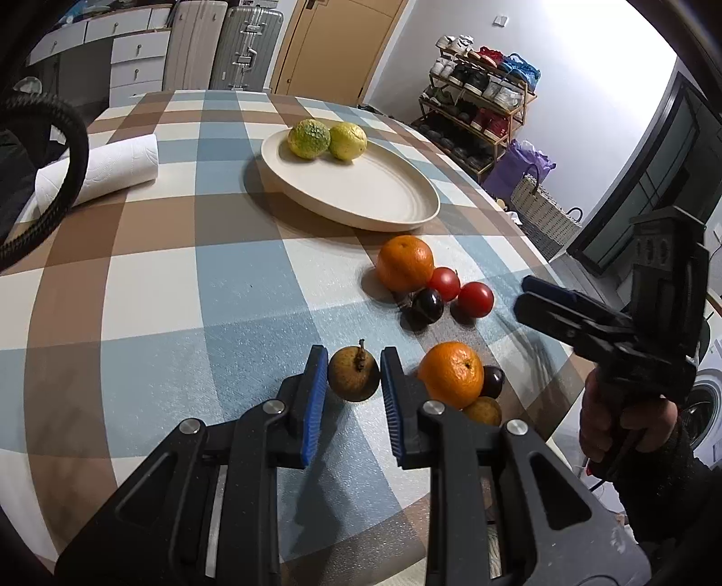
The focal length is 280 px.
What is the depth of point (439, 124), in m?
1.698
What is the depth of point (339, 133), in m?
0.292
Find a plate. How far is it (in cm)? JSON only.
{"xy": [361, 199], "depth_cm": 27.7}
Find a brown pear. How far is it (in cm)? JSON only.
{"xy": [353, 377], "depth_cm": 11.8}
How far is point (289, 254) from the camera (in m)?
0.196
